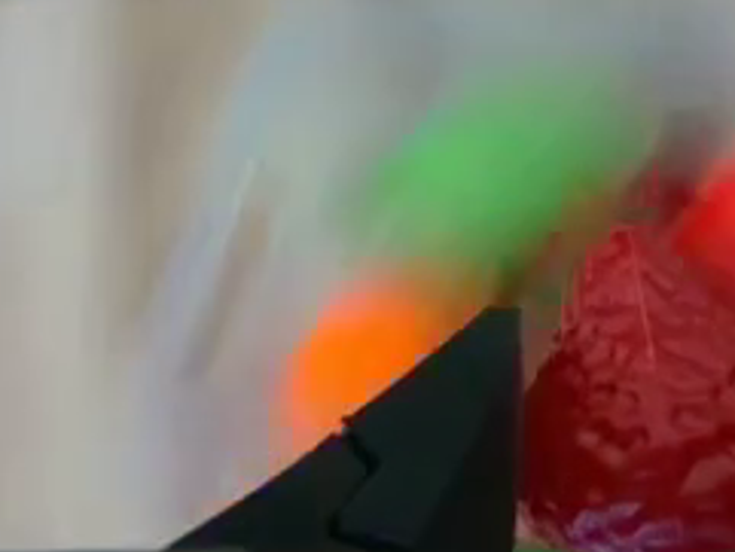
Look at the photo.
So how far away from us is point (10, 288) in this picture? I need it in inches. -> Around 13.2 inches.
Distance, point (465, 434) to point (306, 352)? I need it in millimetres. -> About 189 millimetres.
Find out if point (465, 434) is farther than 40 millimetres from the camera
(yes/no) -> Yes
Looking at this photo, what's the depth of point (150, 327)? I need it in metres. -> It's 0.313 metres away.
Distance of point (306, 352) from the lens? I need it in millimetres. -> Its depth is about 264 millimetres.
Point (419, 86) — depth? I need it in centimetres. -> Somewhere near 30.1 centimetres.
